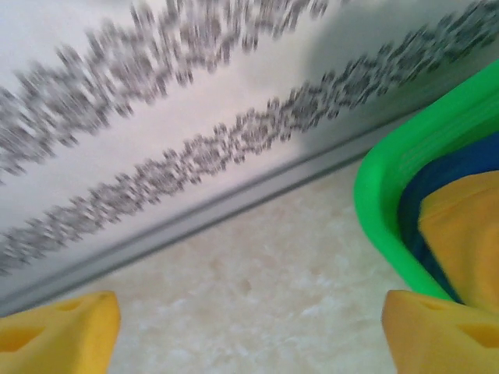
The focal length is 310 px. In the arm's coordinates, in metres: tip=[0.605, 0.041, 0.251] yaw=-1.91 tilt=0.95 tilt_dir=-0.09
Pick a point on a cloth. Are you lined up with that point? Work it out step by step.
Cloth: at (460, 214)
Spot straight below the gripper: (328, 328)
Gap right in the picture ≈ 0.108 m
Gap up in the picture ≈ 0.069 m
Picture right, in the arm's axes = (cos(yaw), sin(yaw)) = (cos(-1.91), sin(-1.91)) = (-0.333, -0.943)
Picture up, in the arm's axes = (-sin(yaw), cos(yaw)) = (0.943, -0.333)
Move = gap right × picture right + gap up × picture up = 0.108 × (-0.333, -0.943) + 0.069 × (0.943, -0.333) = (0.029, -0.125) m
New position = tip + move = (0.605, 0.041) + (0.029, -0.125) = (0.634, -0.084) m
Length of the move = √(0.029² + (-0.125)²) = 0.128 m
Lined up (within 0.02 m)? 0.128 ≥ 0.02, so no
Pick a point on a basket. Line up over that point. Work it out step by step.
Basket: at (463, 117)
Spot straight below the gripper: (328, 328)
Gap right in the picture ≈ 0.141 m
Gap up in the picture ≈ 0.164 m
Picture right, in the arm's axes = (cos(yaw), sin(yaw)) = (cos(-1.91), sin(-1.91)) = (-0.333, -0.943)
Picture up, in the arm's axes = (-sin(yaw), cos(yaw)) = (0.943, -0.333)
Move = gap right × picture right + gap up × picture up = 0.141 × (-0.333, -0.943) + 0.164 × (0.943, -0.333) = (0.108, -0.188) m
New position = tip + move = (0.605, 0.041) + (0.108, -0.188) = (0.713, -0.147) m
Length of the move = √(0.108² + (-0.188)²) = 0.217 m
Lined up before the move (within 0.02 m)? 0.217 ≥ 0.02, so no
